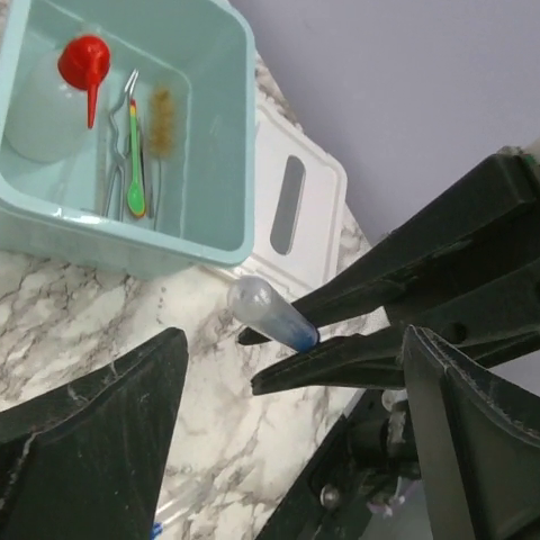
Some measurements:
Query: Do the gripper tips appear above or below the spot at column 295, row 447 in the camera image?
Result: Above.
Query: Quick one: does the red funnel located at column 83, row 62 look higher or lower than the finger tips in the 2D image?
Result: Higher.
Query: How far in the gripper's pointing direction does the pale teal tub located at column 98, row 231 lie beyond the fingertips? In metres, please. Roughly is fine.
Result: Approximately 0.16 metres.
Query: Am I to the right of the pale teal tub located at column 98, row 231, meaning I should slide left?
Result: Yes.
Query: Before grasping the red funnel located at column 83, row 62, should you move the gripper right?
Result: No.
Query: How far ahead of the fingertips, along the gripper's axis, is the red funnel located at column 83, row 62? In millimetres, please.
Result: Approximately 284 millimetres.
